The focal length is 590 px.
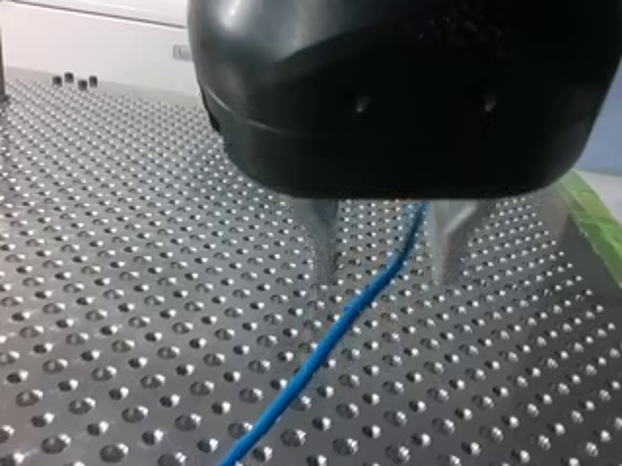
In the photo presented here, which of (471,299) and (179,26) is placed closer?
(471,299)

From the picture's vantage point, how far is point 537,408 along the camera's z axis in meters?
0.257

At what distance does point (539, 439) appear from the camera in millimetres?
239

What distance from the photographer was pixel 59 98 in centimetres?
64.0

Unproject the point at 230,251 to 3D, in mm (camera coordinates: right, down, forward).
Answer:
(-49, 11, 359)

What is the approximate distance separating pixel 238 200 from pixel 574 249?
25.7 cm

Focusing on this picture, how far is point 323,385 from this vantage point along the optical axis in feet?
0.829

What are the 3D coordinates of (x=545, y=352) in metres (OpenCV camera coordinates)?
(0.122, 0.062, 0.301)

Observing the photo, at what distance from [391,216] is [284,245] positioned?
11.2 cm

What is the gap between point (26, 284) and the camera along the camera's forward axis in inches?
11.86

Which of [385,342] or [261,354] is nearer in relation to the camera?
[261,354]

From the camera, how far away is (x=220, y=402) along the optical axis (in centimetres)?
23.5

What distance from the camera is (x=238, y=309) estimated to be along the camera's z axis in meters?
0.301

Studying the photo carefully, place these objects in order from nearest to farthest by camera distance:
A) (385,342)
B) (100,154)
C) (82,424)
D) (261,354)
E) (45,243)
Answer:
1. (82,424)
2. (261,354)
3. (385,342)
4. (45,243)
5. (100,154)

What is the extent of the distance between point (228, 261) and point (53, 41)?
3.353 feet

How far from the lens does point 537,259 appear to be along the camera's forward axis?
414 mm

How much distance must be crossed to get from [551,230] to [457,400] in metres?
0.268

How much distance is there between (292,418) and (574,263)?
0.906 ft

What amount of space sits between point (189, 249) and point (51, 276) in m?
0.078

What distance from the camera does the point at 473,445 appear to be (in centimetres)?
23.0

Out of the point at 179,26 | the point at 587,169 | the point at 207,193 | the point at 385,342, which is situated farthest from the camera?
the point at 179,26

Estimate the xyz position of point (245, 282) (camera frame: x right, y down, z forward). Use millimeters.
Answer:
(-36, 27, 328)

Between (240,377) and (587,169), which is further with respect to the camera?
(587,169)
